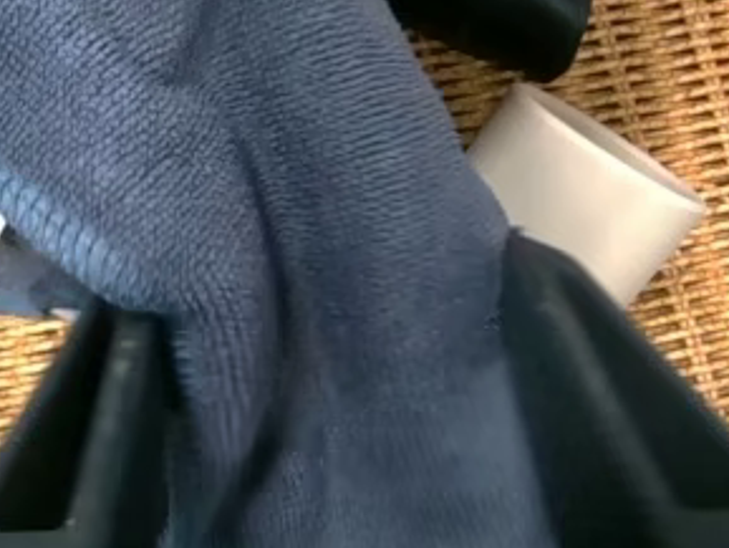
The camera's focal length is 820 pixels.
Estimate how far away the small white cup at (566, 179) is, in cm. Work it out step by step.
Actual size ≈ 5.4 cm
Edge pixels: (490, 122), (670, 256)
Apparent size = √((670 − 490)² + (256 − 122)²) = 224 px
Distance = focal length × actual size ÷ apparent size = 820 × 5.4 ÷ 224 = 19.8 cm
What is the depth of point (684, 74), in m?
0.250
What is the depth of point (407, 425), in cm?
13.4
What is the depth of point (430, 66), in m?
0.242
